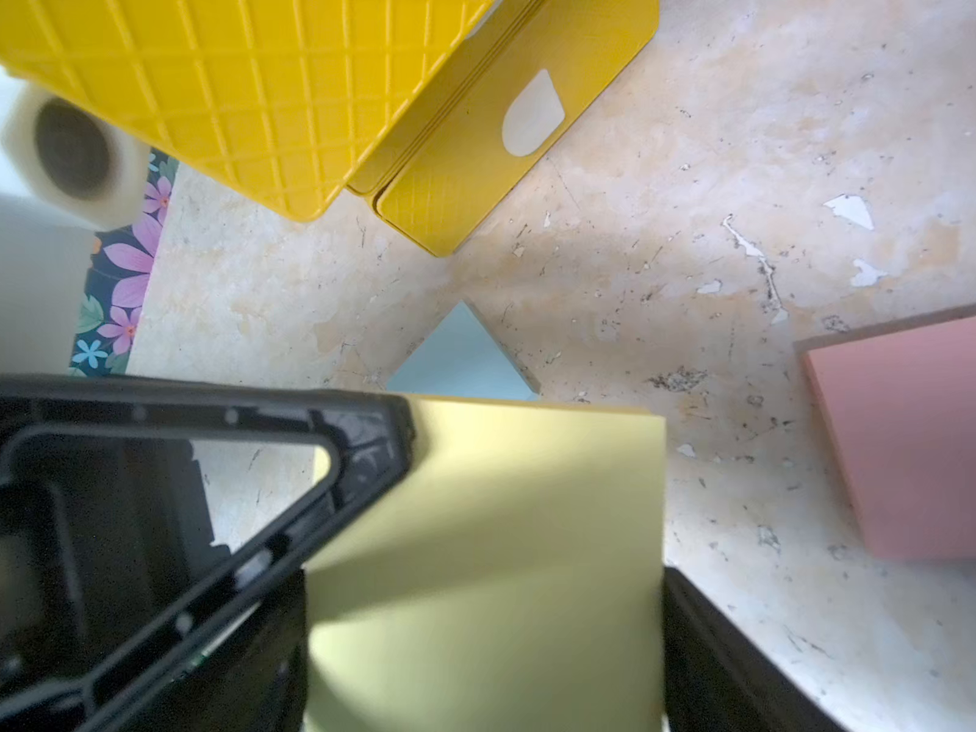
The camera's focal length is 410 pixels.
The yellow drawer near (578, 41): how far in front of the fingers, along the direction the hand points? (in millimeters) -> 194 mm
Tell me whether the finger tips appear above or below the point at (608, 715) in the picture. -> above
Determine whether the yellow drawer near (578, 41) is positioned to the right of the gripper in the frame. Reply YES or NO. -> YES
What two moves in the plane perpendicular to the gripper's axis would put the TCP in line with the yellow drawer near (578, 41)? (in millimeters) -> 52 mm to the right, 129 mm up
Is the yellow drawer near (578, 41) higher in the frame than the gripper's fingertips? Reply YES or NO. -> YES
